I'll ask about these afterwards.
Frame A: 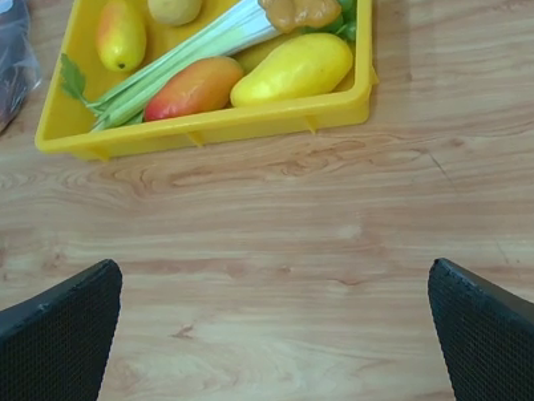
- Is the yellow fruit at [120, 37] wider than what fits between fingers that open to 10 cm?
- no
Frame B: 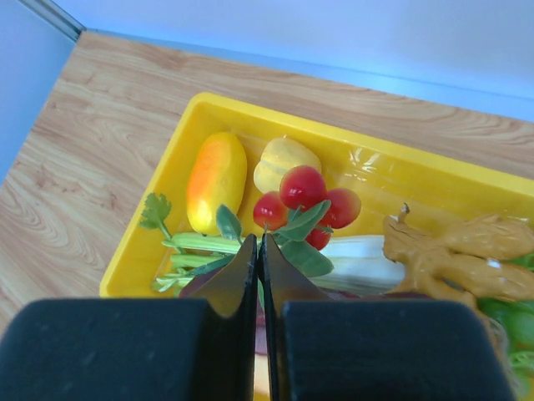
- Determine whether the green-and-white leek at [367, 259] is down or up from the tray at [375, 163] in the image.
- down
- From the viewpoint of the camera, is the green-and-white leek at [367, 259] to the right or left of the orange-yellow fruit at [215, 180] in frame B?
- right
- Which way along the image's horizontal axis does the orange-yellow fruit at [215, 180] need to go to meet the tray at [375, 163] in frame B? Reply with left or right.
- right
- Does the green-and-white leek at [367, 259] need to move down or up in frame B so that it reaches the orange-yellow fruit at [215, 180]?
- up
